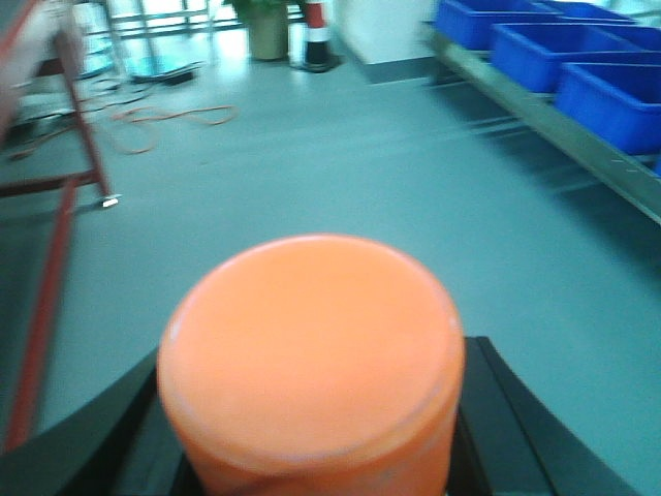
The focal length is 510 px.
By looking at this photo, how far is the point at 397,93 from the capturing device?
8.719 ft

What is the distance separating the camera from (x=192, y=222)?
5.978ft

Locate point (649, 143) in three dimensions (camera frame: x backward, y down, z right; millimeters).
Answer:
(-1487, -239, 955)

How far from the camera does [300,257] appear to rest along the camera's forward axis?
112 millimetres

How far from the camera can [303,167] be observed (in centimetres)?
210.2

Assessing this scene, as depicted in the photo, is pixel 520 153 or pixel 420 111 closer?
pixel 520 153

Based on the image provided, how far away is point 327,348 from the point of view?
0.309 feet

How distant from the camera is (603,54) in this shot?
5.814ft

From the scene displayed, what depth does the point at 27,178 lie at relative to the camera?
6.584 feet

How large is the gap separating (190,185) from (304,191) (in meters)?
0.446

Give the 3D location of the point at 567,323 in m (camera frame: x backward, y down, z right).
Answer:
(-1.491, 0.283, 0.722)

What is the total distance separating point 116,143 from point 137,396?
2330 millimetres

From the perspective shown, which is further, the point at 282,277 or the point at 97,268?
the point at 97,268

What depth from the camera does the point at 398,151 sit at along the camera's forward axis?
87.19 inches

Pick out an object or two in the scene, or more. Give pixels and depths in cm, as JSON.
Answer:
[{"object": "orange cylinder", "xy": [310, 341], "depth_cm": 9.6}]

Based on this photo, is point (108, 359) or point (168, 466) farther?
point (108, 359)

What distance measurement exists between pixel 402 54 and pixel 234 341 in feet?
9.616

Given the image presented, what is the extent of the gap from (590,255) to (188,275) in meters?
1.317
